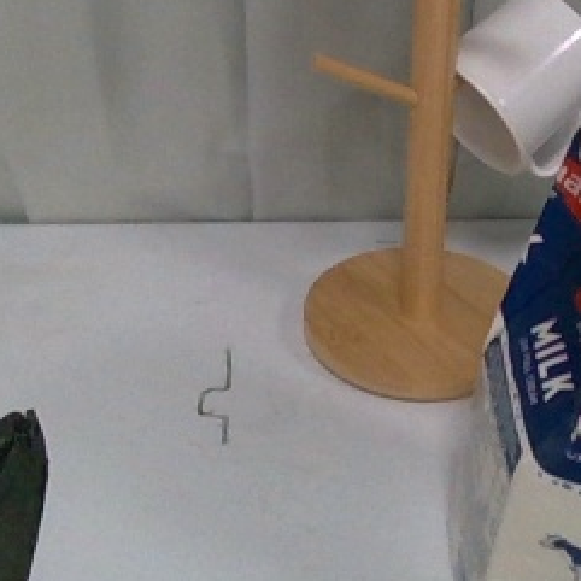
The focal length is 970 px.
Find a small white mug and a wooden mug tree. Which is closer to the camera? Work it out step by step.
Small white mug: pixel (529, 61), depth: about 44.7 cm
Wooden mug tree: pixel (398, 314), depth: about 51.7 cm
Comparison: 44.7 < 51.7
Closer: small white mug
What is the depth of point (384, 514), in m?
0.418
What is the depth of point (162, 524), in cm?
41.4
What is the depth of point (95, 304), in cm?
55.1
